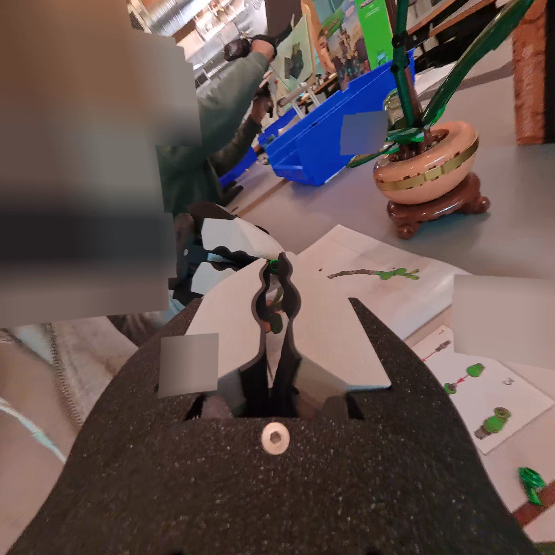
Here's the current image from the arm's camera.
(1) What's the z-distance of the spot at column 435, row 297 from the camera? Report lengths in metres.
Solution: approximately 0.175 m
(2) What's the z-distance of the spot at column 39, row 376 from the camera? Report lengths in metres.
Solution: approximately 0.169 m
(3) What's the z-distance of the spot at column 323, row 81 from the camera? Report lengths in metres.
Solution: approximately 3.501 m
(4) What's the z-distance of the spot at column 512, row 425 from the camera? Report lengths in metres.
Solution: approximately 0.110 m
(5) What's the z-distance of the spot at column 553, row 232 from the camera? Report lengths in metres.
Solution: approximately 0.163 m
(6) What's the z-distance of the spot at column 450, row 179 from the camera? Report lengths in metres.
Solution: approximately 0.191 m
